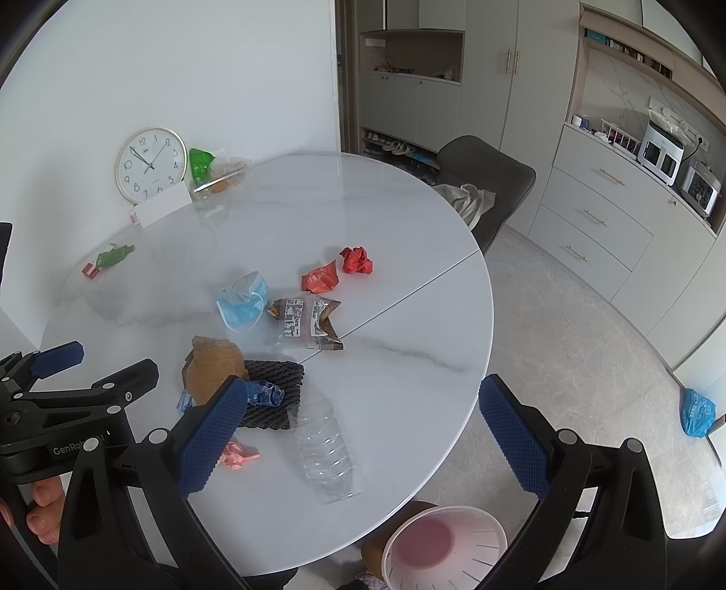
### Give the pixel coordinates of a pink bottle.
I can't spot any pink bottle.

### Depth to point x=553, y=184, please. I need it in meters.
1.377 m.

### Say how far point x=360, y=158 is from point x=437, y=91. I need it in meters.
1.469 m.

